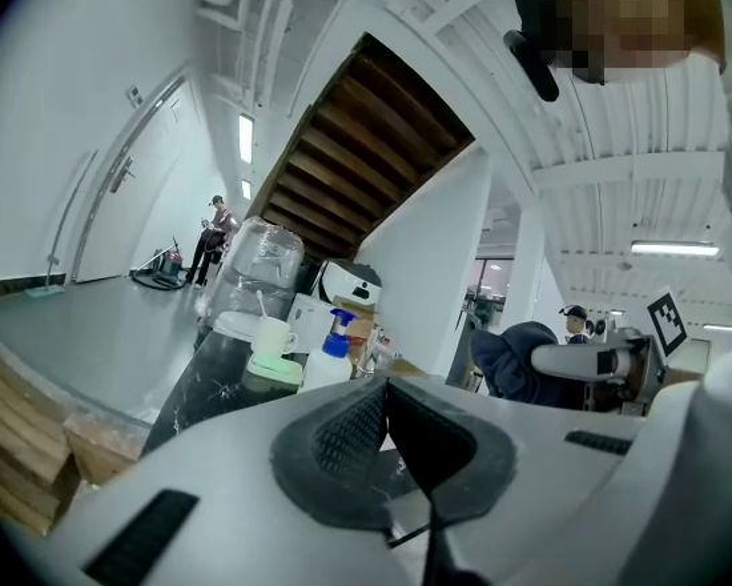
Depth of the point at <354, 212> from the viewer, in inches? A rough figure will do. Around 90 inches.
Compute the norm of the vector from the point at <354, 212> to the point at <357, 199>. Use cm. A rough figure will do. Somewhere around 25 centimeters.
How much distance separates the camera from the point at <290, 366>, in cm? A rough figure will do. That's 47 centimeters.
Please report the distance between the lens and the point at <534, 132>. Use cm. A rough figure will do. The depth is 109 centimeters.
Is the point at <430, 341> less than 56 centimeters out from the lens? no
